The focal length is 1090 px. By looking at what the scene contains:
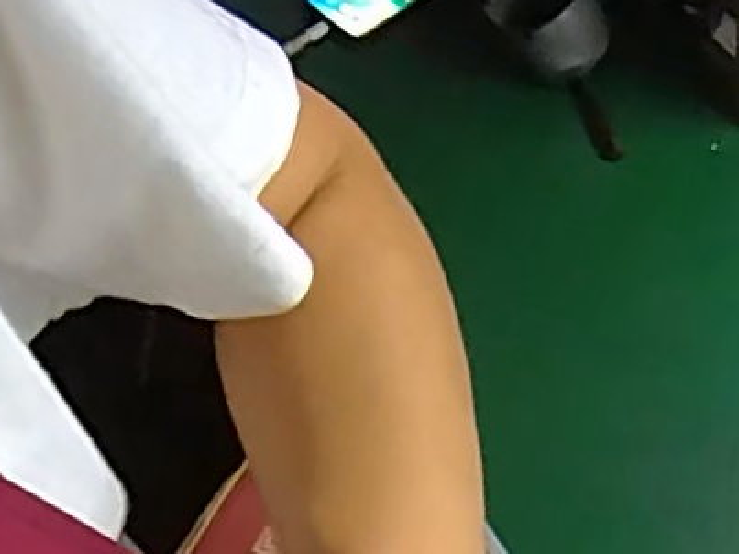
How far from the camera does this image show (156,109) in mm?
271

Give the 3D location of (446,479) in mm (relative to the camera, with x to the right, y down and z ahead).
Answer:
(22, 58, 313)

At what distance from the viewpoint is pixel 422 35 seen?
865 mm

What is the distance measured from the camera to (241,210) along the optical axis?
291 mm

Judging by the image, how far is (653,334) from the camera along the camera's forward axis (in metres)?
0.67

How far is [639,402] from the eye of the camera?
0.64 meters

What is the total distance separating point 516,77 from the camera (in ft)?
2.69

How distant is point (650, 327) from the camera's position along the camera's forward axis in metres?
0.67

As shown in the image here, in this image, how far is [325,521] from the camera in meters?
0.30

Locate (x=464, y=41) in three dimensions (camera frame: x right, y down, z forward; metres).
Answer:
(0.075, -0.173, 0.840)

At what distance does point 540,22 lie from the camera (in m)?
0.80
